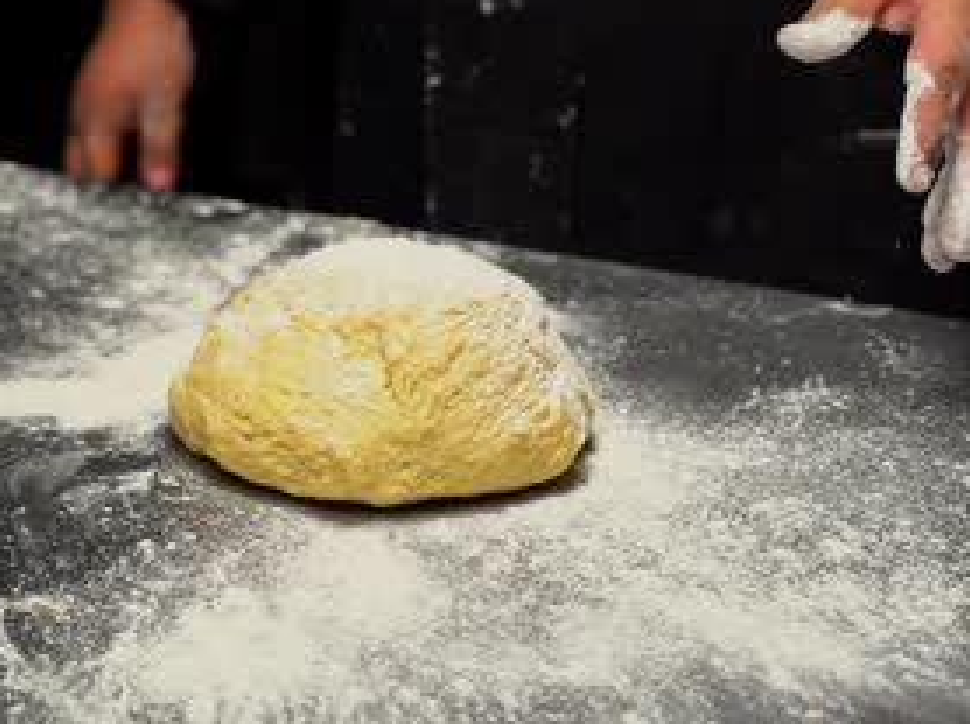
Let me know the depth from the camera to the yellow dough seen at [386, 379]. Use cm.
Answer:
Approximately 117.9 centimeters.
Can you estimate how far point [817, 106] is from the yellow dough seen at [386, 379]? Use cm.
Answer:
The distance is about 47.3 centimeters.
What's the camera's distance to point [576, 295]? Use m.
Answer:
Point [576, 295] sits about 1.385 meters away.
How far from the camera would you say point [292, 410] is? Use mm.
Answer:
It's about 1166 millimeters away.
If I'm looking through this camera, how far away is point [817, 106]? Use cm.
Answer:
Estimated at 155.1 centimeters.
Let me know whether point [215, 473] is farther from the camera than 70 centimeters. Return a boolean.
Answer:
true
